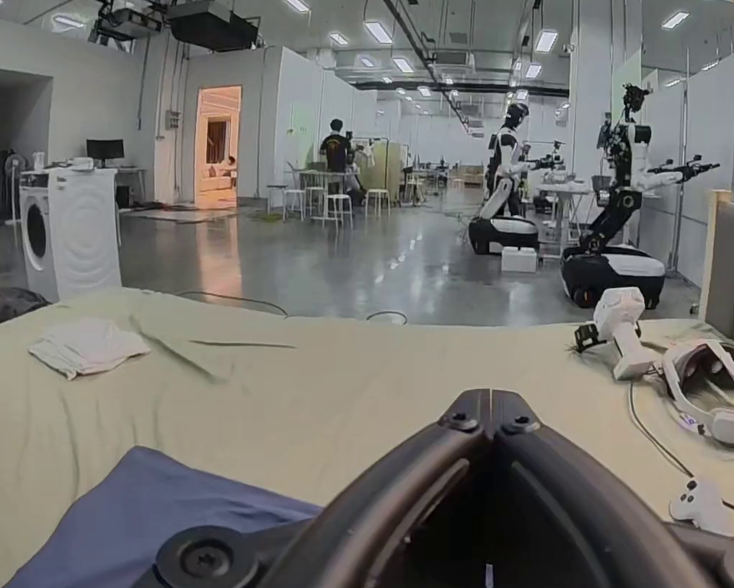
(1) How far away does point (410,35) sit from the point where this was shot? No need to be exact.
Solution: I'd say 6.4 m.
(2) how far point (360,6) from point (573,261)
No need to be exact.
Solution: Around 6.5 m, point to point.
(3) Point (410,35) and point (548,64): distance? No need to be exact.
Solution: Just about 2.6 m.
